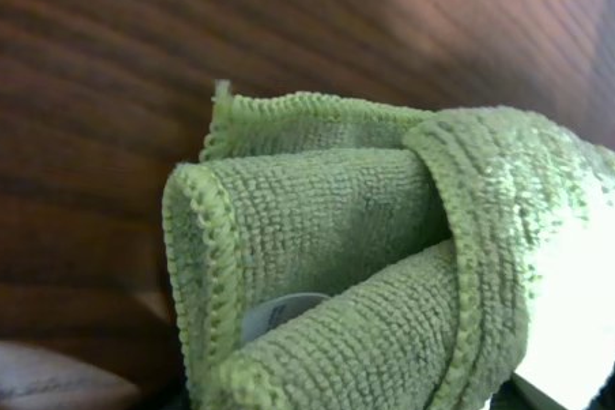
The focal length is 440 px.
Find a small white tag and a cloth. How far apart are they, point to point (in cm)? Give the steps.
Small white tag: pixel (276, 311), depth: about 7.5 cm
Cloth: pixel (421, 214), depth: about 8.8 cm
Difference across the image: about 3.2 cm
Depth difference = 8.8 - 7.5 = 1.3 cm
Straight-line distance = sqrt(difference across the image^2 + depth difference^2) = sqrt(3.2^2 + 1.3^2) = 3.5 cm
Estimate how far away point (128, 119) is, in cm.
6.9
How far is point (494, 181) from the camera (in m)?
0.08
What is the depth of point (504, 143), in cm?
9.0
